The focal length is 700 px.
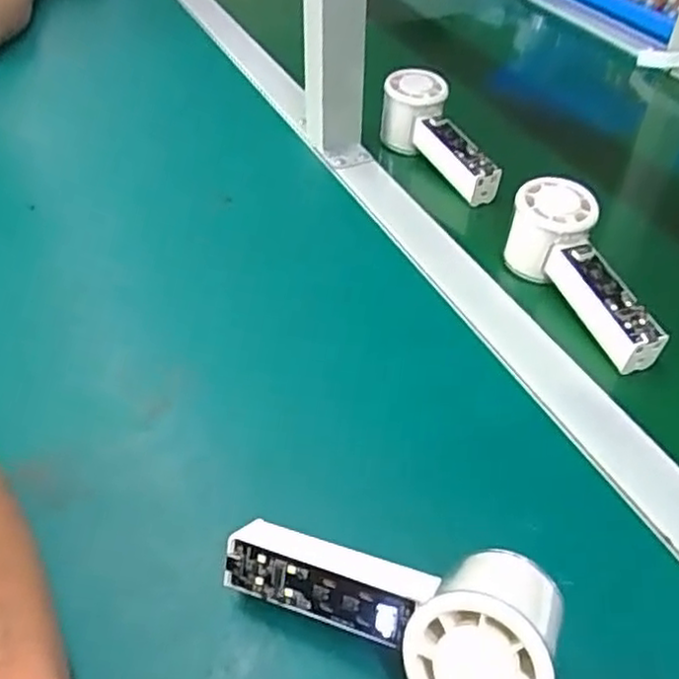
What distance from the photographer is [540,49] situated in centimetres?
108.8

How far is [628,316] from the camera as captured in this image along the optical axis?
452 millimetres

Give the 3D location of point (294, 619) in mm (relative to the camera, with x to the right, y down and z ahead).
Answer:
(-21, 133, 335)

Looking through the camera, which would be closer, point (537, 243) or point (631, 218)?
point (537, 243)

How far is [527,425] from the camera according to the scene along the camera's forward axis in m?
0.462

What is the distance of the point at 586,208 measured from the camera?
495 millimetres

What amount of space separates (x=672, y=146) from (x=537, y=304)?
435mm

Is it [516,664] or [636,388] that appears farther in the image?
[636,388]

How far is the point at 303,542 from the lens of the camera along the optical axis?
339mm

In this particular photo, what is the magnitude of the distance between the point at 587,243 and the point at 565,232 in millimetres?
19

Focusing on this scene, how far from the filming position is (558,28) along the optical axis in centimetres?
101.5

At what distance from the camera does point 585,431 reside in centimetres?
41.1

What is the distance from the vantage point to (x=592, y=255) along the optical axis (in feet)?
1.590

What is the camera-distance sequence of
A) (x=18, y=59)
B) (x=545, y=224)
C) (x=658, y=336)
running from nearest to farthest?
(x=658, y=336) < (x=545, y=224) < (x=18, y=59)

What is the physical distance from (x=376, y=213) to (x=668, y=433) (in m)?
0.282

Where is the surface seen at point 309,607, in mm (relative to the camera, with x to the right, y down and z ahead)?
(-14, 120, 316)

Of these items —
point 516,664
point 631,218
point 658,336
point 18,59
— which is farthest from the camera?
point 18,59

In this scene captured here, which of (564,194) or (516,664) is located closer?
(516,664)

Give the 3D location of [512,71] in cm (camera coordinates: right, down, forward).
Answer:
(28.1, -43.5, 114.0)

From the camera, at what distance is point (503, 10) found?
1.117 metres

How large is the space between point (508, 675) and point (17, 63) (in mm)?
864

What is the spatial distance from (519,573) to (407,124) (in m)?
0.452

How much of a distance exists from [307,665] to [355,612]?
0.041 m
